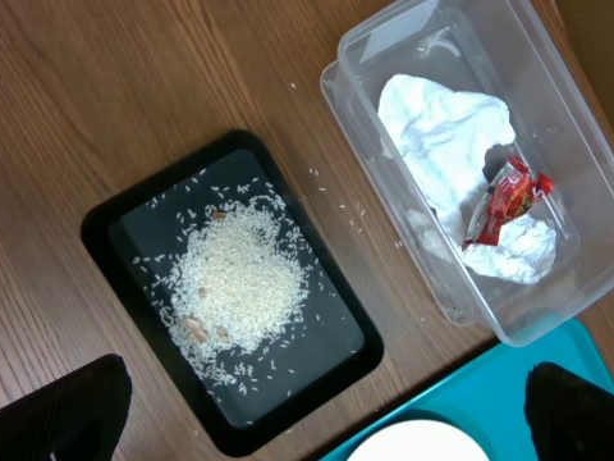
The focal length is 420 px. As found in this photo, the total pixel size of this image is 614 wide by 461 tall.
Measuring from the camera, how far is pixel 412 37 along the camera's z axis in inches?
17.39

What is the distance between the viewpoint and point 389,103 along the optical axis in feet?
1.416

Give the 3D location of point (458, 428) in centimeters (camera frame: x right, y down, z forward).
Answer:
(17.0, 22.2, 45.3)

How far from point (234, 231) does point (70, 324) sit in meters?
0.179

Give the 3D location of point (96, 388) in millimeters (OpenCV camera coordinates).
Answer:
(-42, 31, 85)

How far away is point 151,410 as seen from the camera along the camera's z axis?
41.7 cm

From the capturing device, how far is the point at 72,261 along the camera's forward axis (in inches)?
16.27

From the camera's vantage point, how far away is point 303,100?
445 millimetres

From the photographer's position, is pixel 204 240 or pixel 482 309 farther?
pixel 204 240

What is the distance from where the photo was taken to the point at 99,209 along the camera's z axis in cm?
41.6

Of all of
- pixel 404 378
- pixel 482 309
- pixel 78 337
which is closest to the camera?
pixel 482 309

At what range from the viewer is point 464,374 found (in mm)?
454

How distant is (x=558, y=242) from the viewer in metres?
0.458

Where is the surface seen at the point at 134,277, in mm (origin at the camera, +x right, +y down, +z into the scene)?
(-169, 46, 418)

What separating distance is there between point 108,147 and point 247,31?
0.610 feet

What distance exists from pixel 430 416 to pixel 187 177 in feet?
1.199

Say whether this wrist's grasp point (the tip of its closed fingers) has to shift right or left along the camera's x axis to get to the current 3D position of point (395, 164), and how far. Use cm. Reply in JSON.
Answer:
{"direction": "right", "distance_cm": 8.0}

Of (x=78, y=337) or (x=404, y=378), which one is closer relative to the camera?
(x=78, y=337)

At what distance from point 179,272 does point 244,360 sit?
0.111 meters

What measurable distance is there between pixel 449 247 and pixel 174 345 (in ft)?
0.924

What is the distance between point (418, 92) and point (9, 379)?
48.8 centimetres

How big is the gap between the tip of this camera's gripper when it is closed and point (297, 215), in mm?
347

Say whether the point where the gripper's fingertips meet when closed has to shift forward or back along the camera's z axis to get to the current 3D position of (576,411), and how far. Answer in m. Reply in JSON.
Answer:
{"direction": "back", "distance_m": 0.021}

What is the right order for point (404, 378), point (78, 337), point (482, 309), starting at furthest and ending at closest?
point (404, 378) > point (78, 337) > point (482, 309)

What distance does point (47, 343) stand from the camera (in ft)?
1.341

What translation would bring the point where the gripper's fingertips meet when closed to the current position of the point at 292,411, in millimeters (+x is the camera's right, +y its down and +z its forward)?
(-19, 154, 336)

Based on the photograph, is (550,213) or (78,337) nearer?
(78,337)
